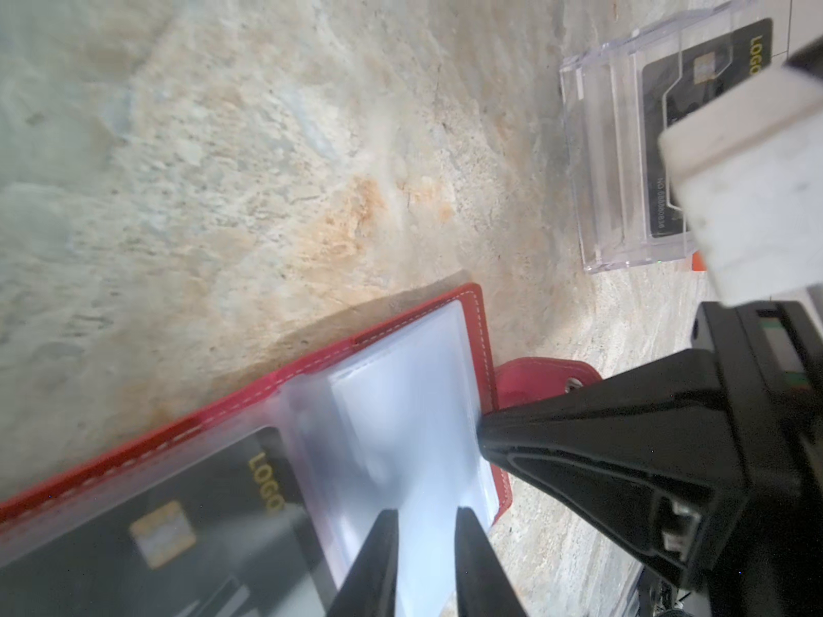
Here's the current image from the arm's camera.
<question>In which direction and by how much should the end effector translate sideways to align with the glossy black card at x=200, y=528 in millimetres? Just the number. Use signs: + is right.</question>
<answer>-53</answer>
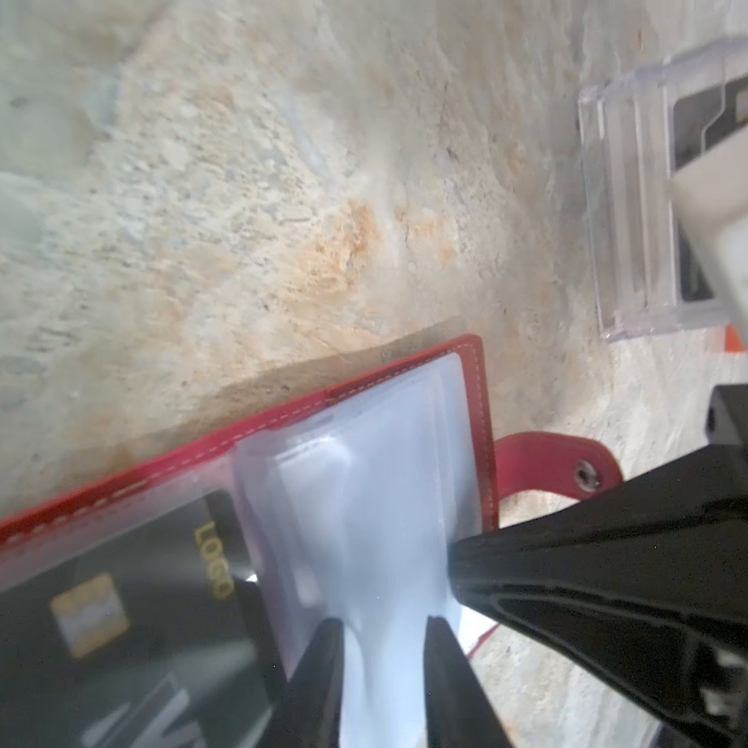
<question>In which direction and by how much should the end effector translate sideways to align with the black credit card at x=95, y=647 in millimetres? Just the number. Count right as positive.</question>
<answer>-48</answer>
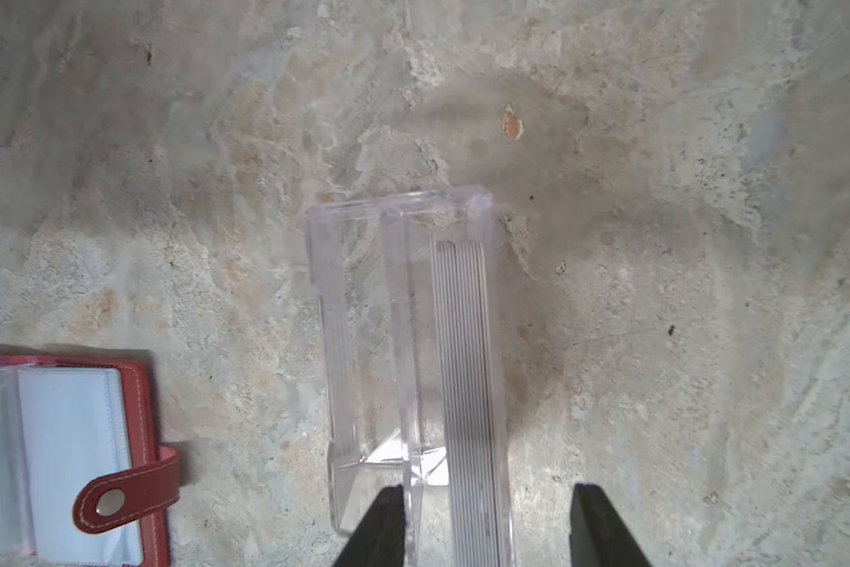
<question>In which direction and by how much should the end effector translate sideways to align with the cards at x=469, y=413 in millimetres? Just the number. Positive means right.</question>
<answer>-3</answer>
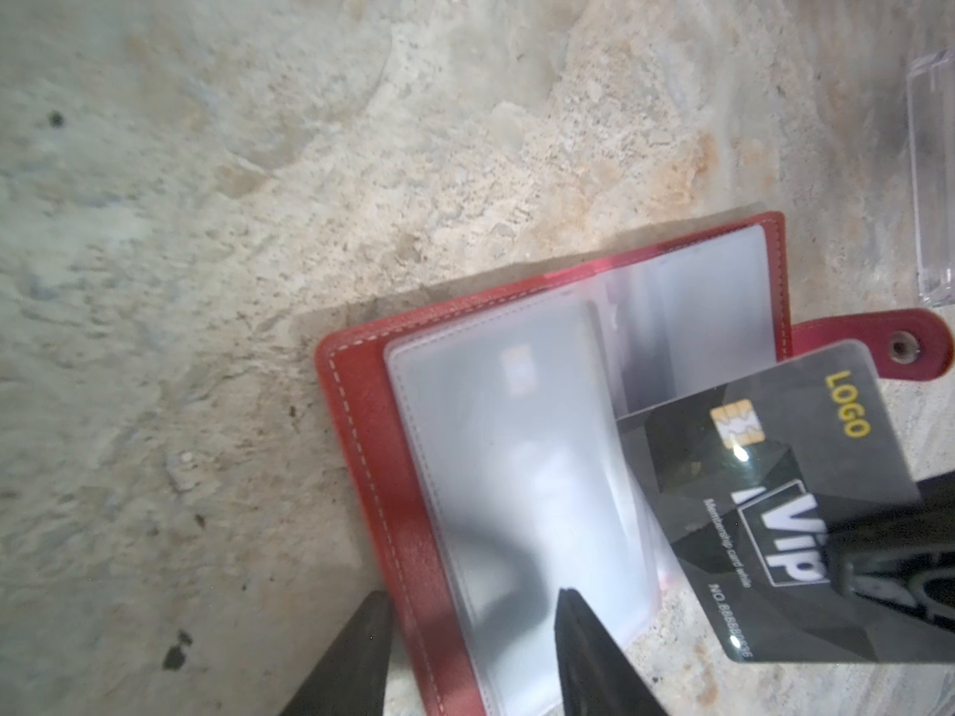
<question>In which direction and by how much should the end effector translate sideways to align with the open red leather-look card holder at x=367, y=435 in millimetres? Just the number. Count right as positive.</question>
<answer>-23</answer>
